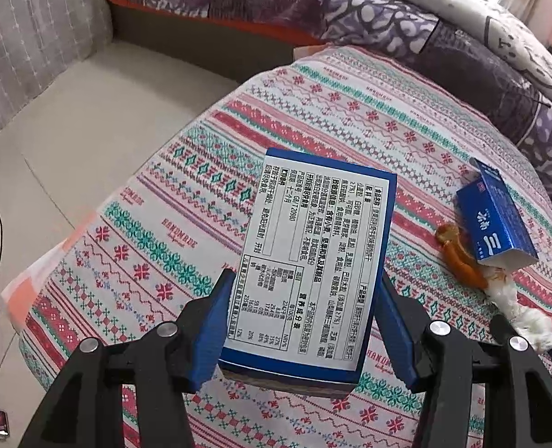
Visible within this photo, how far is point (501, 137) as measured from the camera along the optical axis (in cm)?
36.5

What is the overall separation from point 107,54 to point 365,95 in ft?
3.458

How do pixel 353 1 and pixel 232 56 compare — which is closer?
pixel 353 1

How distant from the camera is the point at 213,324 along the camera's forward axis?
9.0 cm

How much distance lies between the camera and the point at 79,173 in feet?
1.918

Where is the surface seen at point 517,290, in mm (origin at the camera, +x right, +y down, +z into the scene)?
(289, 88, 242)

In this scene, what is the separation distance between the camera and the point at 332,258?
0.345ft

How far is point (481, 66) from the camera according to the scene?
356 mm

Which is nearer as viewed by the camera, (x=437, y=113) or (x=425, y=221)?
(x=425, y=221)

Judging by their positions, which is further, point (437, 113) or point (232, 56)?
point (232, 56)

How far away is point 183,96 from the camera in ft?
2.325

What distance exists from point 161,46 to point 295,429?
1.051 meters

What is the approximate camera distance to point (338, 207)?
10.8 centimetres

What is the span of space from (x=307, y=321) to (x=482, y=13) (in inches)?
26.68

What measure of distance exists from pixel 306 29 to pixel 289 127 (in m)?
0.325

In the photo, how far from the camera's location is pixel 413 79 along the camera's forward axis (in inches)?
15.89

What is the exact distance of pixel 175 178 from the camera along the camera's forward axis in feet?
0.880

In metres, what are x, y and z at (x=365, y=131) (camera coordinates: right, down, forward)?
(0.111, -0.115, 0.326)

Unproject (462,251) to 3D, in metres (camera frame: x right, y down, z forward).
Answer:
(0.183, 0.031, 0.235)

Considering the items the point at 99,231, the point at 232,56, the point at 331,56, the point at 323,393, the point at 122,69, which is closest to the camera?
the point at 323,393

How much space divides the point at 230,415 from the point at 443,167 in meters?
0.358

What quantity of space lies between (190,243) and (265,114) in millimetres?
179

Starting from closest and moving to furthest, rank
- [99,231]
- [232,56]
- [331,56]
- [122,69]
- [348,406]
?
[348,406] < [99,231] < [331,56] < [232,56] < [122,69]
